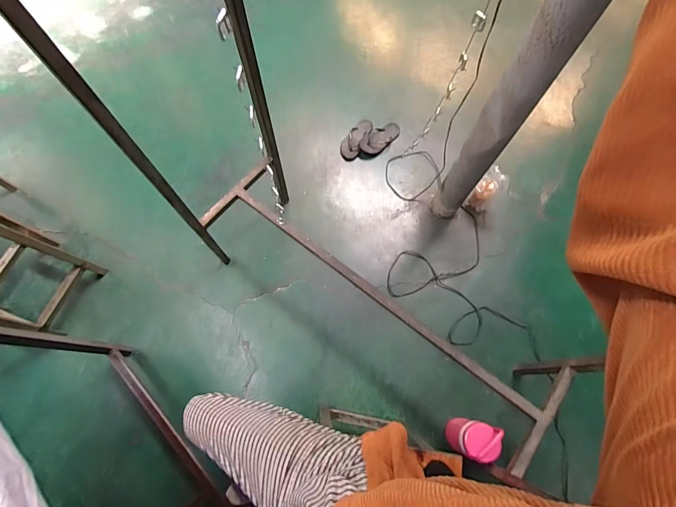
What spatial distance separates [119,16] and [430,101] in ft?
6.50

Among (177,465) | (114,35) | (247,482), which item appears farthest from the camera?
(114,35)

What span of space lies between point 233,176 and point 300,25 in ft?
3.36

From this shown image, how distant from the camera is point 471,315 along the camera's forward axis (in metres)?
1.42

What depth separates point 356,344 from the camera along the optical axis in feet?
4.57

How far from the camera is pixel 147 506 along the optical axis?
1.23m

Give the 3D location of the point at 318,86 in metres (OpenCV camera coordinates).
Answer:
(-0.104, -0.897, 1.878)

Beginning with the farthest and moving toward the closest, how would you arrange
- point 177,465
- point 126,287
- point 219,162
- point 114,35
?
point 114,35, point 219,162, point 126,287, point 177,465

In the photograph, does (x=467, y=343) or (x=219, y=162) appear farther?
(x=219, y=162)

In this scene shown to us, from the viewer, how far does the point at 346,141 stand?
5.565 ft

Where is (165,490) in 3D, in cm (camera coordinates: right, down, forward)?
(-60.8, 83.4, 123.1)

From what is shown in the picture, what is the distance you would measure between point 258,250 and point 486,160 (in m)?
0.98

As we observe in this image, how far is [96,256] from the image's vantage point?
1.60m

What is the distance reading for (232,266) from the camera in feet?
5.04

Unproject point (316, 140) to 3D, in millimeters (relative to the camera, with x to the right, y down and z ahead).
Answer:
(-102, -546, 1699)

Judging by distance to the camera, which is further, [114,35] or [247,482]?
[114,35]

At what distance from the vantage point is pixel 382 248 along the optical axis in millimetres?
1519

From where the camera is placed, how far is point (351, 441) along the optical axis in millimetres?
615

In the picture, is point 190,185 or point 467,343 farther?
point 190,185

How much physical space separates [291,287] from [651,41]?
140.4cm

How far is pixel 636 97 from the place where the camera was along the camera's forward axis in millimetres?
179

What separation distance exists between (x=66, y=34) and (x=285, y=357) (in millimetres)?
2292

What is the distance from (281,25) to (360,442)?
2187mm
